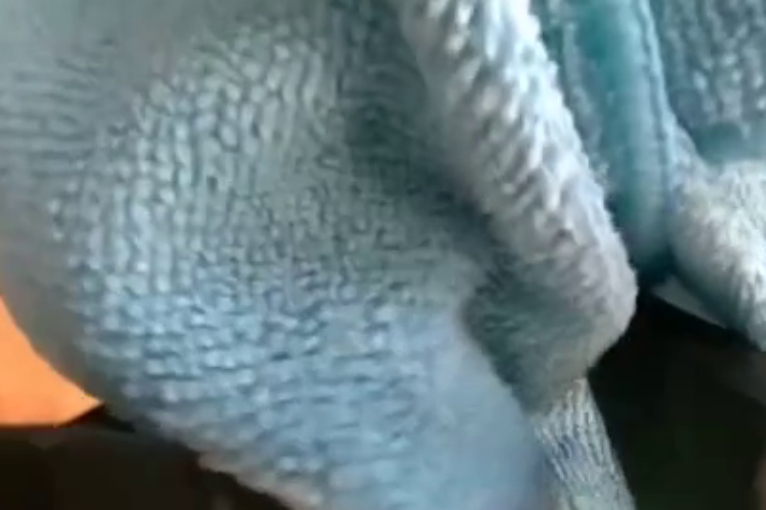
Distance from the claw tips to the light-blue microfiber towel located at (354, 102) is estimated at 2 inches.
